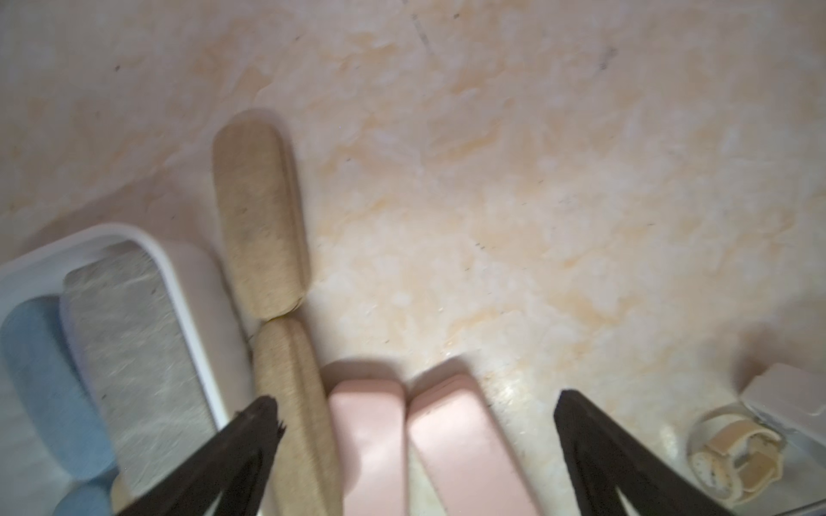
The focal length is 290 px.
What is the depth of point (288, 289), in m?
0.25
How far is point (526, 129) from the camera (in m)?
0.27
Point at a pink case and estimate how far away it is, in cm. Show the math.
Pixel: (454, 432)
Edge pixels: (430, 478), (504, 441)
Apparent size = √((504 - 430)² + (478 - 441)²) = 83 px
Real size ≈ 6.8 cm
Distance from the camera = focal length × real size / apparent size = 290 × 6.8 / 83 = 23.8 cm
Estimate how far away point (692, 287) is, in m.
0.25
